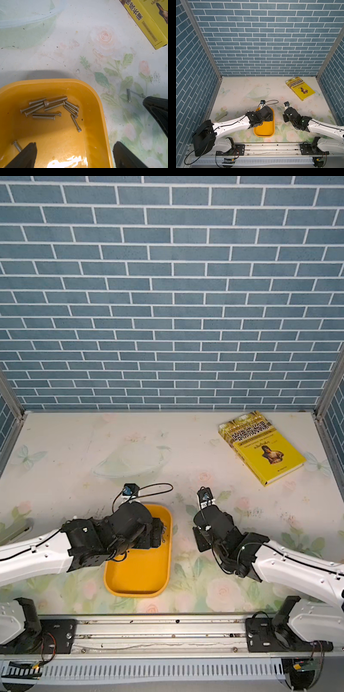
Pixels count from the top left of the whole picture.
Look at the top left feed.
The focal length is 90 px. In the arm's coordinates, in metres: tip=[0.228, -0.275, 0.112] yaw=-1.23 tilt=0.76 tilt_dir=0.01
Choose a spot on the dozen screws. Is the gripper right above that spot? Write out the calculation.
Dozen screws: at (50, 108)
Where the gripper would land: (59, 129)
Error right in the picture ~ -0.020 m
Error up in the picture ~ 0.038 m
Picture right, in the arm's axes = (cos(yaw), sin(yaw)) = (cos(-1.23), sin(-1.23)) = (0.334, -0.942)
Picture up, in the arm's axes = (-sin(yaw), cos(yaw)) = (0.942, 0.334)
Move = error right * picture right + error up * picture up = -0.020 * (0.334, -0.942) + 0.038 * (0.942, 0.334) = (0.029, 0.032) m
Target = tip + move = (0.228, -0.275) + (0.029, 0.032) = (0.257, -0.243) m
Distance to move = sqrt(0.029**2 + 0.032**2) = 0.043 m
Lined up (within 0.02 m)? 0.043 >= 0.02, so no
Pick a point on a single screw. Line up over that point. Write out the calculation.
Single screw: at (16, 145)
Where the gripper would land: (59, 129)
Error right in the picture ~ -0.073 m
Error up in the picture ~ -0.022 m
Picture right, in the arm's axes = (cos(yaw), sin(yaw)) = (cos(-1.23), sin(-1.23)) = (0.334, -0.942)
Picture up, in the arm's axes = (-sin(yaw), cos(yaw)) = (0.942, 0.334)
Move = error right * picture right + error up * picture up = -0.073 * (0.334, -0.942) + (-0.022) * (0.942, 0.334) = (-0.045, 0.061) m
Target = tip + move = (0.228, -0.275) + (-0.045, 0.061) = (0.183, -0.214) m
Distance to move = sqrt((-0.045)**2 + 0.061**2) = 0.076 m
Lined up before moving (within 0.02 m)? 0.076 >= 0.02, so no
